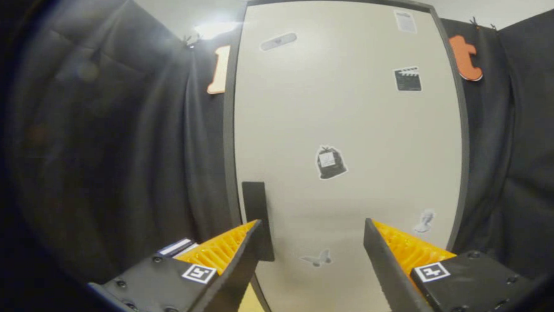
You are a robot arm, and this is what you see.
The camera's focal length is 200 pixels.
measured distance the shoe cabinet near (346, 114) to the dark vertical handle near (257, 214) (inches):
7.4
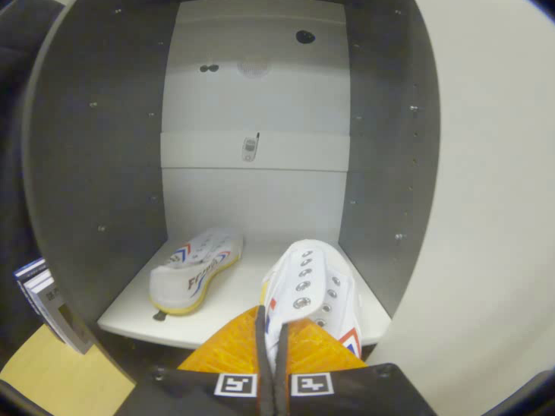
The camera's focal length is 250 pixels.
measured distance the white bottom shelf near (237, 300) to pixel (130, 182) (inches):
9.5
